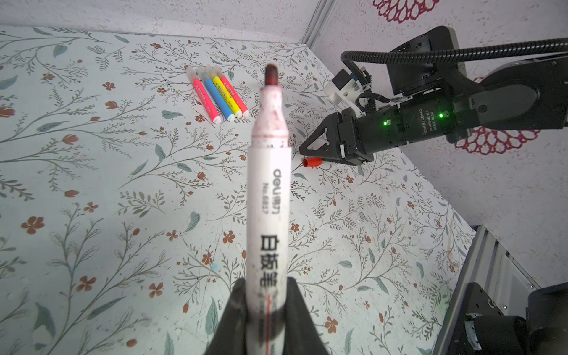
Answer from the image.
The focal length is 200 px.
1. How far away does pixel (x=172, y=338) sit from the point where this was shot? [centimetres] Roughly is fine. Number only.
20
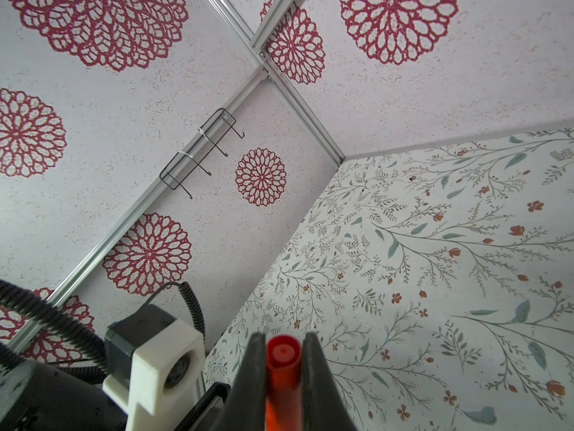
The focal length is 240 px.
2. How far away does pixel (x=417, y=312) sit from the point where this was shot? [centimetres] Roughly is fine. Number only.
34
